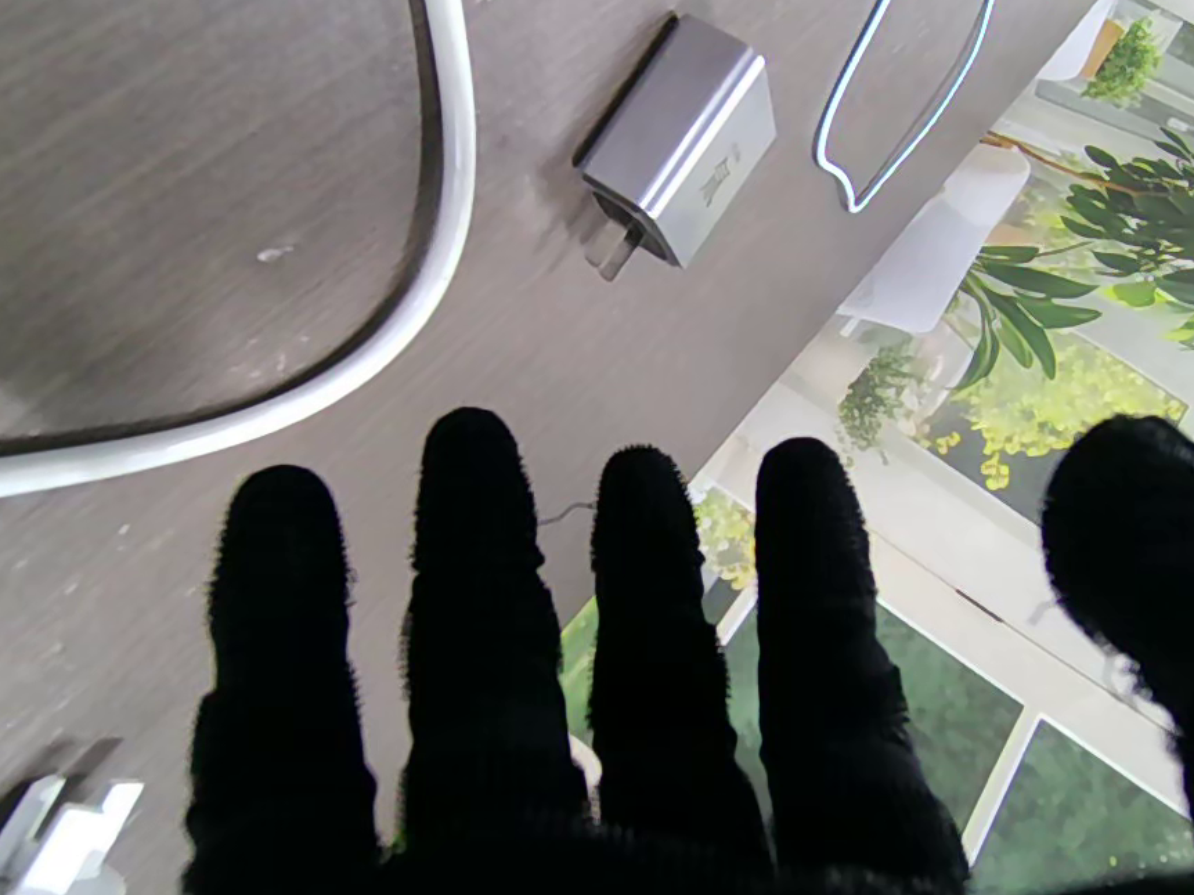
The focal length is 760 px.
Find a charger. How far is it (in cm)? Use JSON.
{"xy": [680, 143], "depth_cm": 20.5}
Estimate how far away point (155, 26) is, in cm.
10.6
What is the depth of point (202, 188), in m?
0.126
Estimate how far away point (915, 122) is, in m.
0.510
